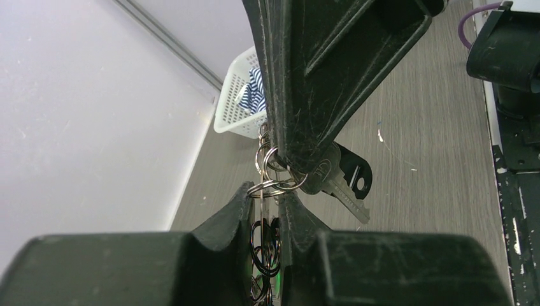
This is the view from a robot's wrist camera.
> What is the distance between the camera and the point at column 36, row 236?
~55.7 centimeters.
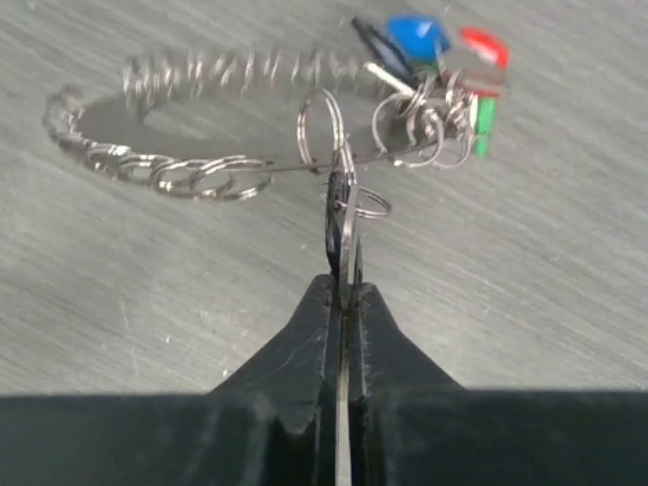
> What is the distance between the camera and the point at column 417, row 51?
~30.6 centimeters.
